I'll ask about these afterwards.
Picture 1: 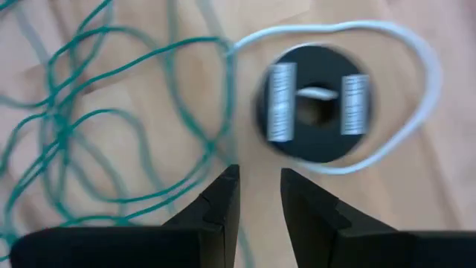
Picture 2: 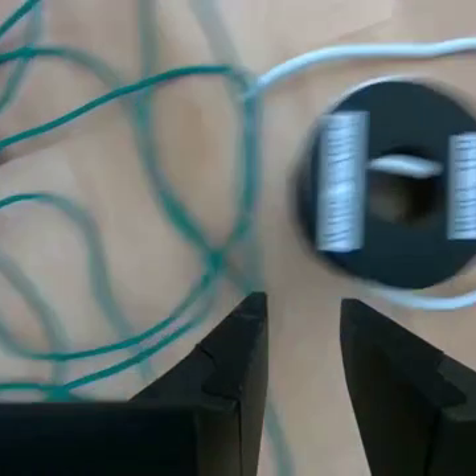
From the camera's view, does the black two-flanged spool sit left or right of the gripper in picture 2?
Right
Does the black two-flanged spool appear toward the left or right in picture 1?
Right
